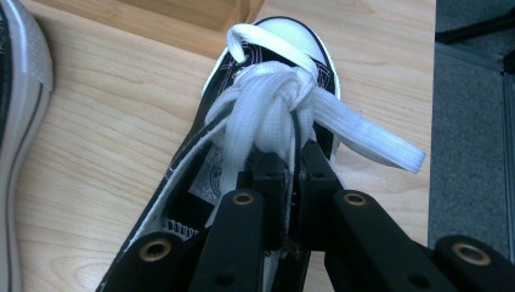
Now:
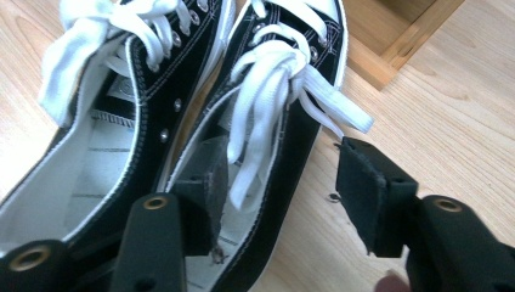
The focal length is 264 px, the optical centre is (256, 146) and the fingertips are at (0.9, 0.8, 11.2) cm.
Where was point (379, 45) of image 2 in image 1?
[216, 22]
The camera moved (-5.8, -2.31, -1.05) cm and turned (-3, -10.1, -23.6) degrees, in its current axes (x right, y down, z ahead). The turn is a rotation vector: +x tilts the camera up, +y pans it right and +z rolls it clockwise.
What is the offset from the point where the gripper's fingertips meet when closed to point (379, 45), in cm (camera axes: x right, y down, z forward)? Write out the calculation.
In image 1: (216, 22)
Lens distortion: small
With the camera's turn undone = (216, 22) rotated by (3, 10.1, 23.6) degrees = (319, 8)
Shift in x = 319 - 379 = -60 px
Pixels from centre = 319 - 256 = 63 px
Depth = (focal length * move right - pixels from centre * move ahead) / shift = (264 * (-5.8) - 63 * (-1.05)) / (-60) = (-1531.2 - (-66.15)) / (-60) = -1465.05 / (-60) = 24.4 cm
Right of the camera = (x - centre x) * depth / focal length = (379 - 256) * 24.4 / 264 = 11.4 cm
Down from the camera = (y - centre y) * depth / focal length = (45 - 146) * 24.4 / 264 = -9.3 cm
From the fingertips = (right, down, depth) - fingertips = (11.4, -9.3, 24.4) - (0.9, 0.8, 11.2) = (10.5, -10.1, 13.2) cm
Between the fingers? no
